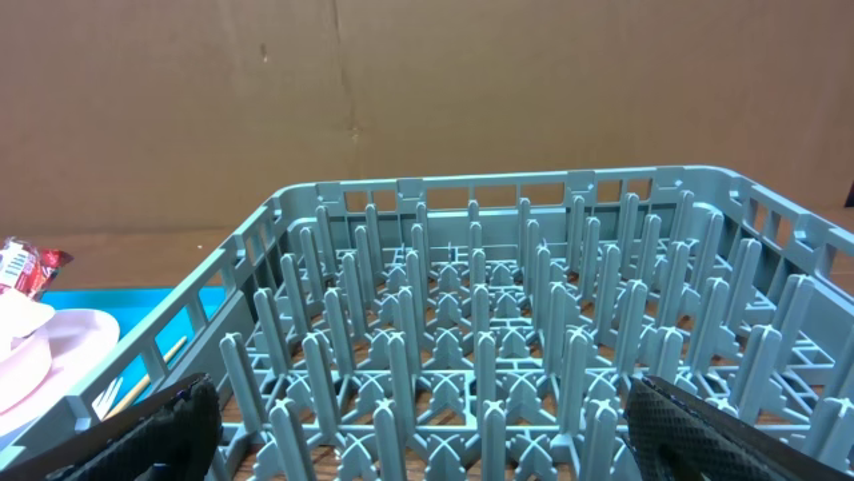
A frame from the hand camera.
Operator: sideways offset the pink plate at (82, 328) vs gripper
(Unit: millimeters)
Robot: 323 mm left
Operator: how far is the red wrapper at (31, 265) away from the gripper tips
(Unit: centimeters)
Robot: 44.1 cm
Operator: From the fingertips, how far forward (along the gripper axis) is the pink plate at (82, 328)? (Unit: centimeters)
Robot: 25.9 cm
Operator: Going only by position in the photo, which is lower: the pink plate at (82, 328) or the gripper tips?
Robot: the gripper tips
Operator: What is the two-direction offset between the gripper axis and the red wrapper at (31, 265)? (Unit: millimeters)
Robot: 343 mm left, 105 mm down
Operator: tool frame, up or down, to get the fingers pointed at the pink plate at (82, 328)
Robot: down
